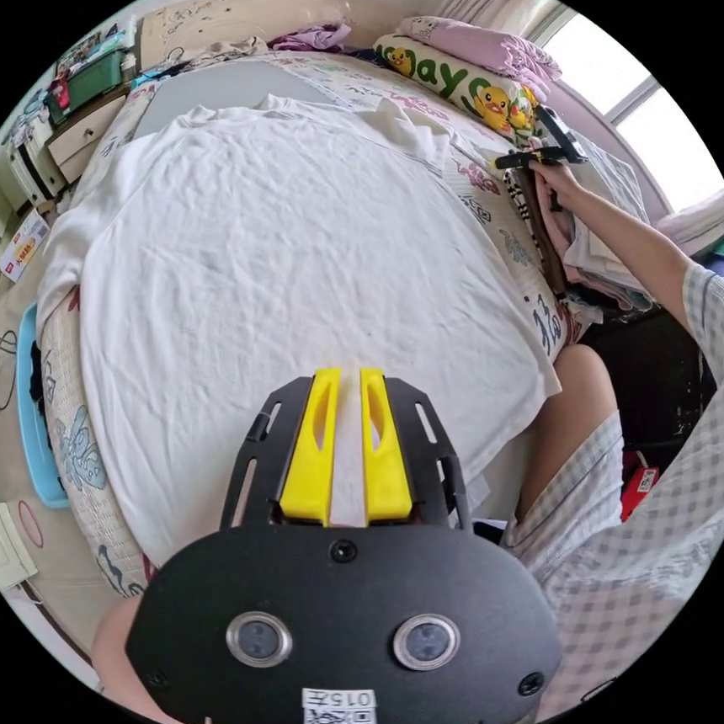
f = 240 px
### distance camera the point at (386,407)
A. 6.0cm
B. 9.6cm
B.

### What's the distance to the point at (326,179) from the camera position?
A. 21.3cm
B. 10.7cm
A.

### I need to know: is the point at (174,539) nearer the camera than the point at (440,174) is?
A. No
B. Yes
B.

